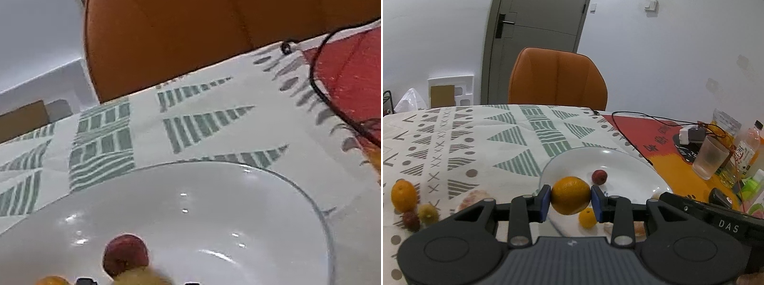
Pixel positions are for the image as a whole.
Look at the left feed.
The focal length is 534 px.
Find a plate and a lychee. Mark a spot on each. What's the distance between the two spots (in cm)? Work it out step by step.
Plate: pixel (268, 222), depth: about 23.3 cm
Lychee: pixel (125, 255), depth: about 26.4 cm
Difference in the image plane: about 6.7 cm
Depth difference = 26.4 - 23.3 = 3.1 cm
Total distance = sqrt(difference in the image plane^2 + depth difference^2) = sqrt(6.7^2 + 3.1^2) = 7.4 cm
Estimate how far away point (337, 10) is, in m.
0.72
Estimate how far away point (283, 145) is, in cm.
33.5
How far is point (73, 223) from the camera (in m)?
0.30
